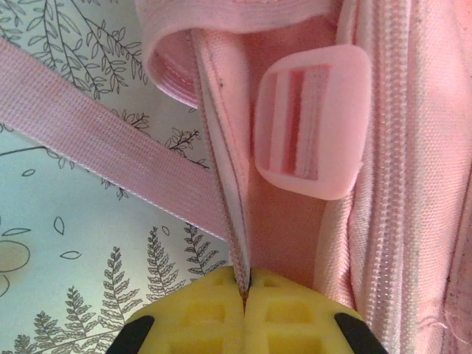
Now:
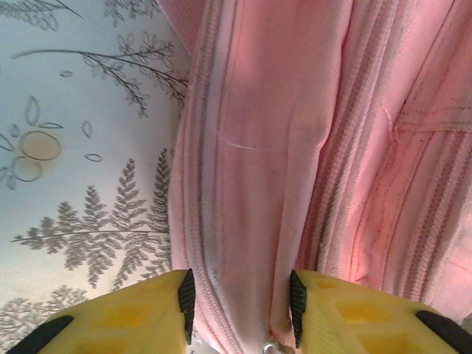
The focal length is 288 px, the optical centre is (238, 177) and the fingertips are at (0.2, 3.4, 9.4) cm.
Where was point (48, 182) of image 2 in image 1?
[19, 294]
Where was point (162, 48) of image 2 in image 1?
[135, 121]
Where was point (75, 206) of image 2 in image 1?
[54, 315]
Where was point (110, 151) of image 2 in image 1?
[90, 244]
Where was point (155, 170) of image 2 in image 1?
[146, 253]
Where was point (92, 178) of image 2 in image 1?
[72, 278]
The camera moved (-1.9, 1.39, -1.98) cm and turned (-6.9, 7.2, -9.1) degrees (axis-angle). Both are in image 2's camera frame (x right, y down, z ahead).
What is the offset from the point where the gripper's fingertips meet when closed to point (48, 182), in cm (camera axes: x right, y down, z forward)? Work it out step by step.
In image 1: (19, 294)
Lens distortion: small
Corrected for the turn = (19, 294) rotated by (6.9, -7.2, 9.1) degrees = (-50, 225)
Shift in x = -50 - 48 = -98 px
Pixels from centre = -50 - 238 = -288 px
Depth = (focal length · move right - pixels from centre · move ahead) / shift = (288 · (-1.9) - (-288) · (-1.98)) / (-98) = (-547.2 - 570.24) / (-98) = -1117.44 / (-98) = 11.4 cm
Right of the camera = (x - centre x) · depth / focal length = (48 - 238) · 11.4 / 288 = -7.5 cm
Down from the camera = (y - centre y) · depth / focal length = (182 - 177) · 11.4 / 288 = 0.2 cm
From the fingertips = (right, down, depth) - fingertips = (-7.5, 0.2, 11.4) - (0.2, 3.4, 9.4) = (-7.7, -3.2, 2.0) cm
Would the fingertips close on that exact spot? no
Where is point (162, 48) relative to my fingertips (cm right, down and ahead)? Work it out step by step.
In image 1: (135, 121)
Lens distortion: small
Corrected for the turn = (135, 121) rotated by (6.9, -7.2, 9.1) degrees = (102, 60)
Shift in x = 102 - 162 = -60 px
Pixels from centre = 102 - 238 = -136 px
Depth = (focal length · move right - pixels from centre · move ahead) / shift = (288 · (-1.9) - (-136) · (-1.98)) / (-60) = (-547.2 - 269.28) / (-60) = -816.48 / (-60) = 13.6 cm
Right of the camera = (x - centre x) · depth / focal length = (162 - 238) · 13.6 / 288 = -3.6 cm
Down from the camera = (y - centre y) · depth / focal length = (48 - 177) · 13.6 / 288 = -6.1 cm
From the fingertips = (right, down, depth) - fingertips = (-3.6, -6.1, 13.6) - (0.2, 3.4, 9.4) = (-3.8, -9.5, 4.2) cm
Would the fingertips close on that exact spot? no
